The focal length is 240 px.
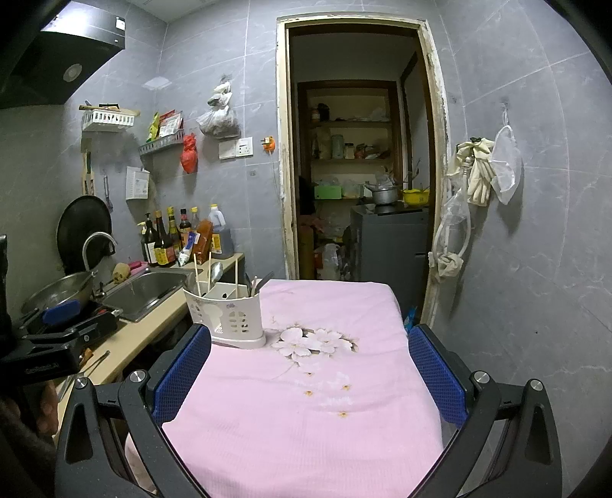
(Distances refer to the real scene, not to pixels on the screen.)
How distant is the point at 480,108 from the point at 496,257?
59.2 centimetres

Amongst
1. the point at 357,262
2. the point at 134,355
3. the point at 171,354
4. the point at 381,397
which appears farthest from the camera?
the point at 357,262

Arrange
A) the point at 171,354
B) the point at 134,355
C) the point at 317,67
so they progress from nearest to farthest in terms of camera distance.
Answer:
the point at 171,354
the point at 134,355
the point at 317,67

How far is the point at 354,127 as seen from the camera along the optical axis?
2.028m

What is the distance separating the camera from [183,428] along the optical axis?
260mm

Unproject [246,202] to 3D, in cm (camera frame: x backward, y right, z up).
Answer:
(-104.0, -28.3, 25.9)

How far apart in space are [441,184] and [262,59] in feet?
3.352

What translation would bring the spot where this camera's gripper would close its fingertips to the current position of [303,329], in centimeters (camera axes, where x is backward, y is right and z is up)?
(-40.8, -1.2, -12.9)

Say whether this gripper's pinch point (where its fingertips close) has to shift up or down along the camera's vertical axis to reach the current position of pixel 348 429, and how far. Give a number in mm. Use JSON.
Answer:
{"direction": "down", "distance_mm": 216}

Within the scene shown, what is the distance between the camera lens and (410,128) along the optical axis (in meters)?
1.683

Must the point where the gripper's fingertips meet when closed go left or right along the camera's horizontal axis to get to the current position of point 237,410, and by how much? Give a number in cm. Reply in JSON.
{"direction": "left", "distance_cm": 11.6}

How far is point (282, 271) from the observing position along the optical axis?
1.130 meters

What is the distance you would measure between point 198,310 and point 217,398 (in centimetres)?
20.2

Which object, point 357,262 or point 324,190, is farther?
point 324,190

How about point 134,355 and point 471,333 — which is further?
point 471,333

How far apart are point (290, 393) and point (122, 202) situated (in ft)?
3.670

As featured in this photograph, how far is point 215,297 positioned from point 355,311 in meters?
0.360

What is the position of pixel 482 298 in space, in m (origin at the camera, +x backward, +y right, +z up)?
(-0.740, 0.699, -0.161)

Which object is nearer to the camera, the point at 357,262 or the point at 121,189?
the point at 121,189

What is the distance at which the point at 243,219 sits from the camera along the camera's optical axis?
106.9 cm

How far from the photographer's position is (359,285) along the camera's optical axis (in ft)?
2.458

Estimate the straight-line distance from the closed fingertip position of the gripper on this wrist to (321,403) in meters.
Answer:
0.284

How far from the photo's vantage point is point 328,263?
6.612 feet

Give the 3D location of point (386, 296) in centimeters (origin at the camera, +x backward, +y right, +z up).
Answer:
(-67.7, 23.9, -11.3)

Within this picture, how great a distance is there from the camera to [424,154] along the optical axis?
4.802 feet

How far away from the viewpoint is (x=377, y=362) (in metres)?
0.417

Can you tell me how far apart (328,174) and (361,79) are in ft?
3.490
